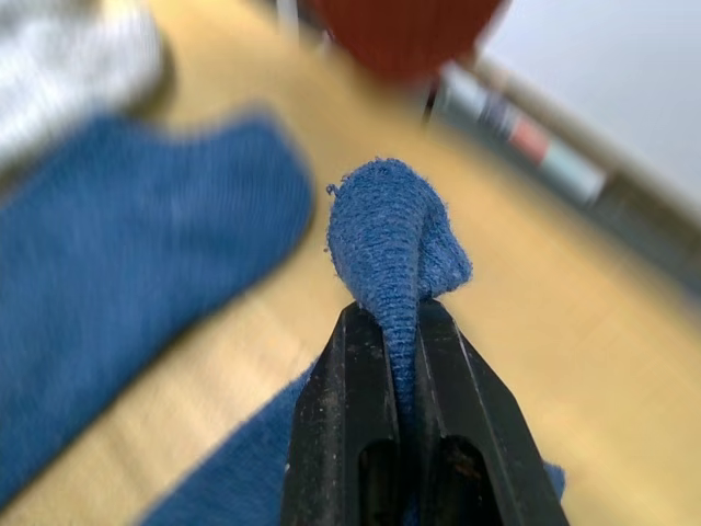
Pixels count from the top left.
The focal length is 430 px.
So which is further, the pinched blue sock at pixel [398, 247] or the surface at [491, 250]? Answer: surface at [491, 250]
